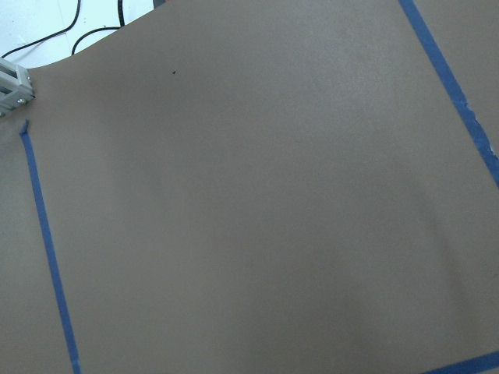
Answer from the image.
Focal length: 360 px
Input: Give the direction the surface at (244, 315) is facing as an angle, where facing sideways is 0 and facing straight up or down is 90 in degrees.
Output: ~90°
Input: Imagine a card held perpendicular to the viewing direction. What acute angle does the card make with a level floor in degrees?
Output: ~18°
